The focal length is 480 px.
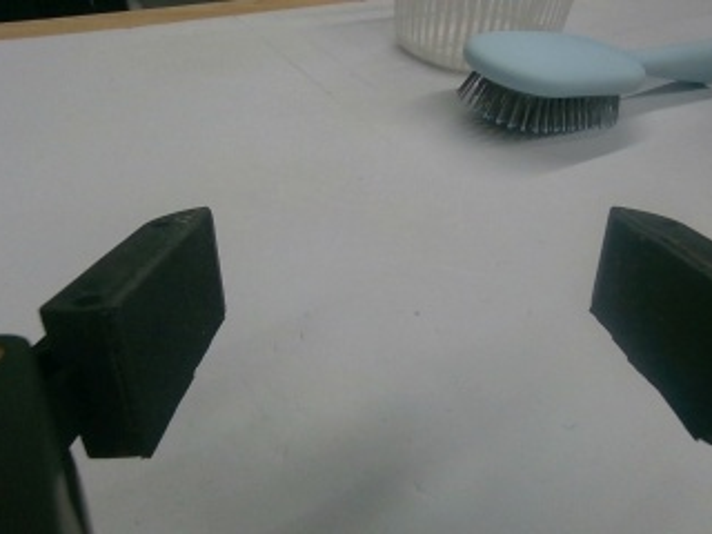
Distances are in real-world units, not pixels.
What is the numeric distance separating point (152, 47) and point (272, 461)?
30.5cm

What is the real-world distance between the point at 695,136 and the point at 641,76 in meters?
0.058

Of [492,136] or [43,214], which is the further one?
[492,136]

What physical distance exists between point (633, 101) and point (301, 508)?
13.27 inches

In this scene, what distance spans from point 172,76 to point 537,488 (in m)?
0.298

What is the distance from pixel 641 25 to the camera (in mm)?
449

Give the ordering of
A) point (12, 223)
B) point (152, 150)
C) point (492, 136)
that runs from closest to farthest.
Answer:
point (12, 223) → point (152, 150) → point (492, 136)

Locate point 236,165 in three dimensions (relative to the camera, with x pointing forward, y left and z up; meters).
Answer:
(0.238, 0.057, 0.049)

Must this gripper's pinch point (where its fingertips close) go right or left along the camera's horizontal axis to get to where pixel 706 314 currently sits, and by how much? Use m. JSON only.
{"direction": "right", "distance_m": 0.042}

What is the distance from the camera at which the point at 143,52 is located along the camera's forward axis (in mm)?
329

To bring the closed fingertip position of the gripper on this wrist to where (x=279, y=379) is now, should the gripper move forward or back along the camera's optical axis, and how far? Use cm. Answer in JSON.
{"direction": "forward", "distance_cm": 4.6}

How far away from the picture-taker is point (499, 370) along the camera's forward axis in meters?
0.159

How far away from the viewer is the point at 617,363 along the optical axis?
6.43 inches

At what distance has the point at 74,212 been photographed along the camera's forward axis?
0.675 feet

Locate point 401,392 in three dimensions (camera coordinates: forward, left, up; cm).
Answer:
(15.2, -1.5, -4.0)

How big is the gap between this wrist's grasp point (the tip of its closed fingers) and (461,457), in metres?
0.069

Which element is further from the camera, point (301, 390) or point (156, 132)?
point (156, 132)

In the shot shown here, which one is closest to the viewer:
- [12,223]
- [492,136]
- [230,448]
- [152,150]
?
[230,448]

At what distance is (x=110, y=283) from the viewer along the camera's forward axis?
0.074 meters

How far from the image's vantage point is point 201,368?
0.155 metres

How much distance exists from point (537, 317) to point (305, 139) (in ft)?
0.502

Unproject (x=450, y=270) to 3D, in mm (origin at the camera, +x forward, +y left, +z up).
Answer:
(193, -38, -1)

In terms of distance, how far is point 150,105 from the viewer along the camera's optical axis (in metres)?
0.276

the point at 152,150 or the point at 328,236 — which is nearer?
the point at 328,236

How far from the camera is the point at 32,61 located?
0.308 meters

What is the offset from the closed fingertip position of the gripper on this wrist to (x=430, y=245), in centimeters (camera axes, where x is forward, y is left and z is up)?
(9.5, -2.0, 0.4)

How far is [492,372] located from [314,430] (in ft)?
0.201
